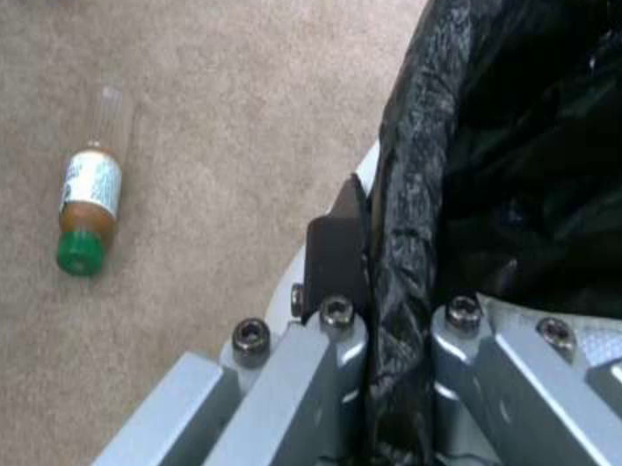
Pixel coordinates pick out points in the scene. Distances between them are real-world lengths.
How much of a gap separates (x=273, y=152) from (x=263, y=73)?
113mm

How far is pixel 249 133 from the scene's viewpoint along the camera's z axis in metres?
0.589

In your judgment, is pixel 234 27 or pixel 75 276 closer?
pixel 75 276

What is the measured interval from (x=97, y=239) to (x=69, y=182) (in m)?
0.052

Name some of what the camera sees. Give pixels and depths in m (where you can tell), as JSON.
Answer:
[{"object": "small green-capped bottle", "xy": [90, 201], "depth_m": 0.424}, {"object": "crinkled black bag liner", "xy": [579, 106]}]

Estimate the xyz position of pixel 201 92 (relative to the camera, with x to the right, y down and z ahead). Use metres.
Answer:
(-0.148, -0.144, 0.589)

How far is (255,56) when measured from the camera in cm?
65.2

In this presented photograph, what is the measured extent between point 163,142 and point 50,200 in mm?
132

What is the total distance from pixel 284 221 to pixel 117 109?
0.710ft

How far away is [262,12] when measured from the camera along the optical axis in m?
0.698

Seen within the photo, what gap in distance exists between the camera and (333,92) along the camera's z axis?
2.228 ft

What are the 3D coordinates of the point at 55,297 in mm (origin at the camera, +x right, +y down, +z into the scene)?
(-245, 46, 427)

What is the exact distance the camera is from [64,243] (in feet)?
1.359

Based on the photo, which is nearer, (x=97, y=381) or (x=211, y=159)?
(x=97, y=381)

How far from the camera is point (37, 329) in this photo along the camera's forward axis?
411 millimetres

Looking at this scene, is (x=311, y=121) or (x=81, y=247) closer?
(x=81, y=247)

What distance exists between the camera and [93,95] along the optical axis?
20.86 inches

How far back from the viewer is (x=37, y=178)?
1.532 ft
